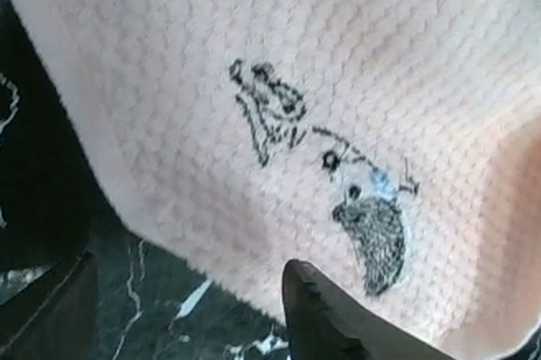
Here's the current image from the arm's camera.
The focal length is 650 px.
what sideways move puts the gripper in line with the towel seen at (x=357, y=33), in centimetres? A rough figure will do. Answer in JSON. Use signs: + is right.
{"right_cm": 4}
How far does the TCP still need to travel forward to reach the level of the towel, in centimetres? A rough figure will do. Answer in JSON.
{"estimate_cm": 5}
